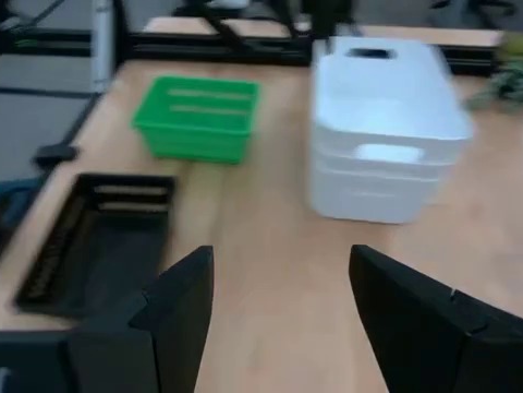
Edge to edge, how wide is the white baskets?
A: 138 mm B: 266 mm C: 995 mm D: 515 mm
A
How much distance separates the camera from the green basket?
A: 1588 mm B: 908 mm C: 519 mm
C
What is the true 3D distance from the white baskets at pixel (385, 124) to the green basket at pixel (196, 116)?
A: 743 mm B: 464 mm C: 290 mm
C
